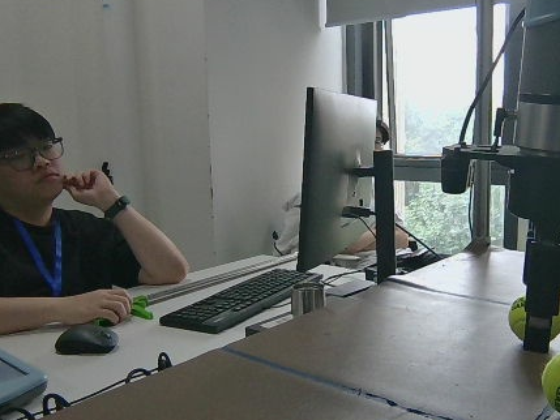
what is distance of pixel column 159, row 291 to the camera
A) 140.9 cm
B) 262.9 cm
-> A
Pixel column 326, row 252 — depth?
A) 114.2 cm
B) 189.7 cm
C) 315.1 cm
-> A
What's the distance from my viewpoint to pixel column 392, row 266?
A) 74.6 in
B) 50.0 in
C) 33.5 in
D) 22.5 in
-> B
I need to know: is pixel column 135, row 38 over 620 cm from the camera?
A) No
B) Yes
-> A
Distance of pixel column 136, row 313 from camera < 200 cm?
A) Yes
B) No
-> A
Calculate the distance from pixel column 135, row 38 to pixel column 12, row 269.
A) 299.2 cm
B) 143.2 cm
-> B
